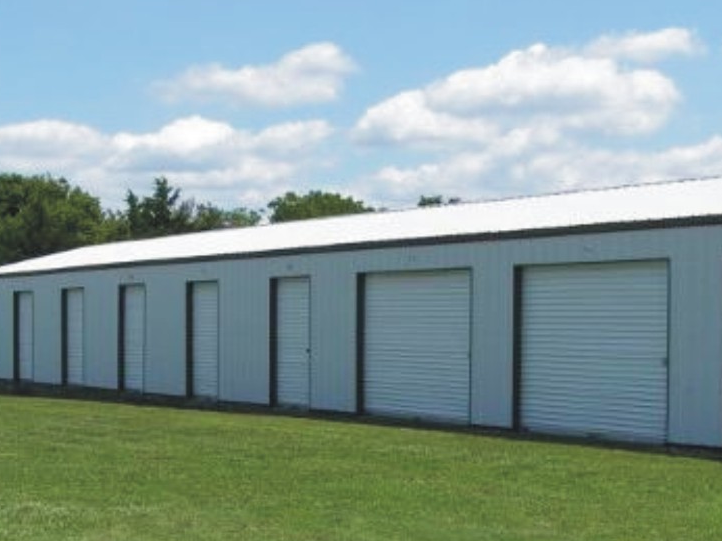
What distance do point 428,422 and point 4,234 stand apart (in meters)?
53.3

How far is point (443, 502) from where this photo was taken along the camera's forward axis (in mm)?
13058

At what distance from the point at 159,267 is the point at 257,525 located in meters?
21.6

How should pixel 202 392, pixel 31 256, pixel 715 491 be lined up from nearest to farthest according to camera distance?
pixel 715 491 < pixel 202 392 < pixel 31 256

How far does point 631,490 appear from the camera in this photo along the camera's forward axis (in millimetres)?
13988

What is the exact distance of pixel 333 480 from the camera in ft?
48.1

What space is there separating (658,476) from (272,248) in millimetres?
15036

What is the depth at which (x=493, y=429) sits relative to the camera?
72.3ft

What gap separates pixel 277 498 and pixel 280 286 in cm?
1495

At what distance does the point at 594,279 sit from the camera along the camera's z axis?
2048cm

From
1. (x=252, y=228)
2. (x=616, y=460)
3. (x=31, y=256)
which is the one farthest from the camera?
(x=31, y=256)

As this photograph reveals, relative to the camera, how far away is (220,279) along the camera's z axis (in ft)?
99.1

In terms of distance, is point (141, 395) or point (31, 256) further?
point (31, 256)

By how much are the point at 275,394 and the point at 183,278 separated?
478 cm

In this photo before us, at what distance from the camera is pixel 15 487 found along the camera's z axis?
46.1 ft

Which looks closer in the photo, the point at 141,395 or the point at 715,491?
the point at 715,491

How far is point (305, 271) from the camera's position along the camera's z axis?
2704cm

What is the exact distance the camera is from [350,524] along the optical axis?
38.6 feet

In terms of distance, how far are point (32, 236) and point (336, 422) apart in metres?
48.1

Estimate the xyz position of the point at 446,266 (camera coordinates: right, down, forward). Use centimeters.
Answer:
(144, -7, 2320)

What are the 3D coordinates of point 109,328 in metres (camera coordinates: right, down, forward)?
(-6.36, 1.48, 35.24)

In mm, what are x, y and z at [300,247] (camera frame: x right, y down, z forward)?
(-1188, -450, 27318)
